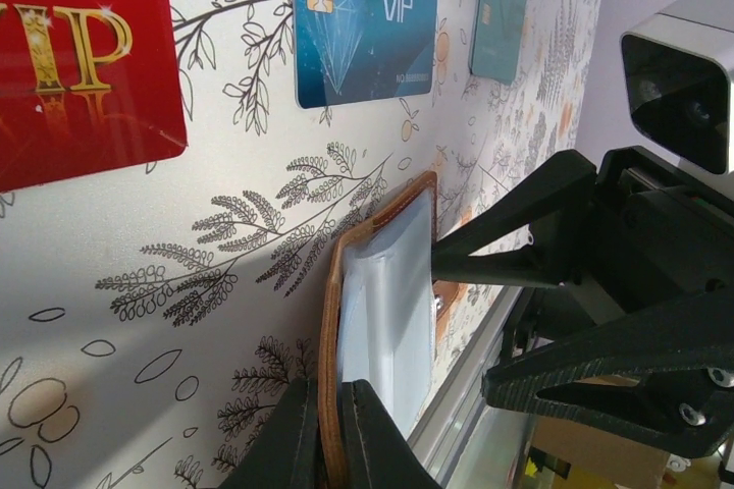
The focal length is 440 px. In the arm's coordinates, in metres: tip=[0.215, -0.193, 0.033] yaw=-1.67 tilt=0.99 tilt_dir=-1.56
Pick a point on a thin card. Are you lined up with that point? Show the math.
Thin card: pixel (364, 43)
Spot straight below the gripper: (235, 360)
Error right in the image ≈ 0.059 m
Error up in the image ≈ 0.076 m
Image right, in the arm's axes = (cos(yaw), sin(yaw)) = (cos(-1.67), sin(-1.67)) = (-0.099, -0.995)
Image up, in the arm's axes = (-sin(yaw), cos(yaw)) = (0.995, -0.099)
Move = error right × image right + error up × image up = 0.059 × (-0.099, -0.995) + 0.076 × (0.995, -0.099) = (0.070, -0.066) m
Target = tip + move = (0.215, -0.193) + (0.070, -0.066) = (0.285, -0.259) m
Length of the move = √(0.070² + (-0.066)²) = 0.096 m
Lined up (within 0.02 m)? 0.096 ≥ 0.02, so no
